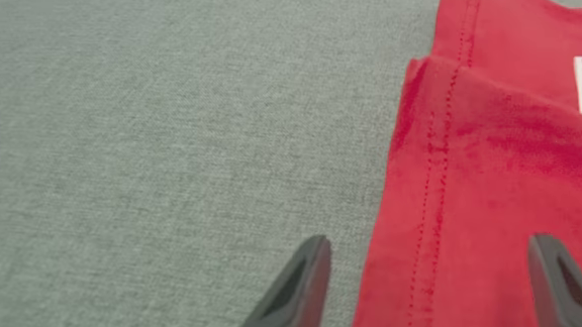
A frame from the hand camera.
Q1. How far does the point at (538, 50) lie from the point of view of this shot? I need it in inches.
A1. The point at (538, 50) sits about 7.8 inches away.

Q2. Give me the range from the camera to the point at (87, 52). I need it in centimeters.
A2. 25.0 centimeters or so.

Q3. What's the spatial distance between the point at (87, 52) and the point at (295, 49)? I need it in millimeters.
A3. Best guess: 91 millimeters.

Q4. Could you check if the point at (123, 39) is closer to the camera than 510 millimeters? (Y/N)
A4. Y.

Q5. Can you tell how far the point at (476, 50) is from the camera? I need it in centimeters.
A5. Depth: 19.8 centimeters.

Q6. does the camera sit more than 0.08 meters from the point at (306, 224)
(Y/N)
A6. Y.

